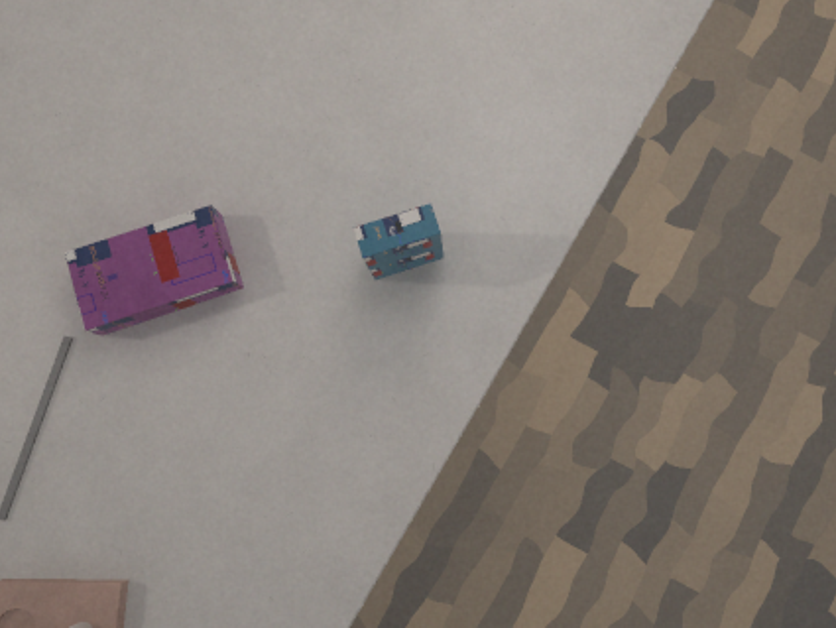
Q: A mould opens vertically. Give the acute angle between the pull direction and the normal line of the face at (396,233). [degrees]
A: 1°
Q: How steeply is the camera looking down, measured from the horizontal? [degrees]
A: 81°
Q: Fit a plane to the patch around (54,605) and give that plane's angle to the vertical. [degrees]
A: 90°
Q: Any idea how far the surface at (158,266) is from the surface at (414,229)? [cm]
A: 27.8 cm
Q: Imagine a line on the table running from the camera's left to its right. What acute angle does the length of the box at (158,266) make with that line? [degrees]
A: 19°
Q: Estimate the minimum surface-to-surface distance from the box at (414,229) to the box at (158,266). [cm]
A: 13.6 cm
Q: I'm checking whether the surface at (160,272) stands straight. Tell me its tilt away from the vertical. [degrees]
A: 90°
